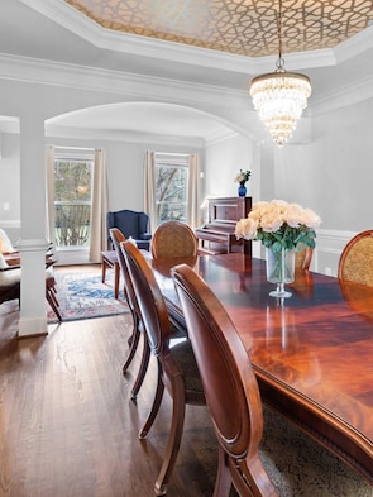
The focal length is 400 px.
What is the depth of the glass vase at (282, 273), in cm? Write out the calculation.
Endpoints: (282, 248), (280, 299)
True size ≈ 25.3 cm
Size in the image = √((282 - 280)² + (299 - 248)²) = 51 px
Depth = focal length × true size / size in the image = 400 × 25.3 / 51 = 198.4 cm
